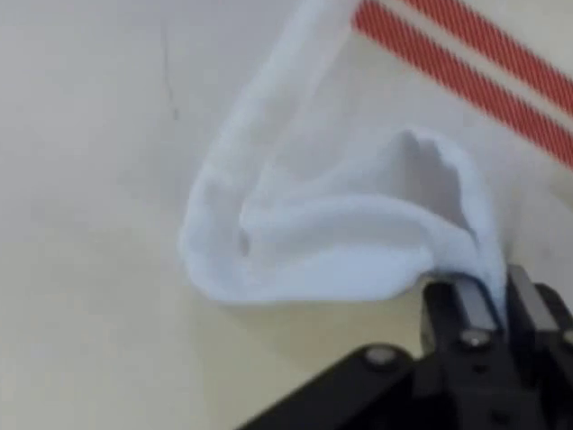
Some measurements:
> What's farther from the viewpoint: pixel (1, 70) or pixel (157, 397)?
pixel (157, 397)
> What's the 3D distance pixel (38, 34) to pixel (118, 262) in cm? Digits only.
8.0
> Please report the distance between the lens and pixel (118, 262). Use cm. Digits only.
24.7
